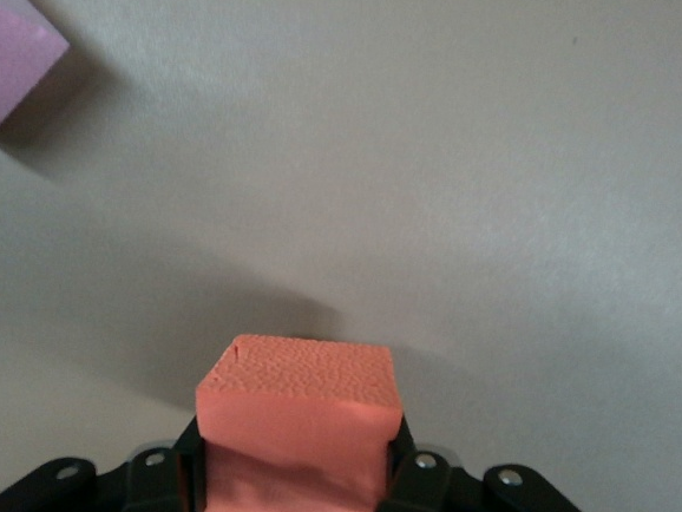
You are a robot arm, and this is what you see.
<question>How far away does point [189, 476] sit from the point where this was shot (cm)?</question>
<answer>12.1 centimetres.</answer>
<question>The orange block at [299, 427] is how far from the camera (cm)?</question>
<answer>12.4 centimetres.</answer>
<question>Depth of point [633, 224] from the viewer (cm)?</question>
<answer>20.9 centimetres.</answer>
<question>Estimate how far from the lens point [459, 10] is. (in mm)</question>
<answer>195 millimetres.</answer>
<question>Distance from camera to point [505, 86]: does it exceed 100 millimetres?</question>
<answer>Yep.</answer>
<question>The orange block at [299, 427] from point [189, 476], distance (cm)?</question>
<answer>3.2 centimetres.</answer>
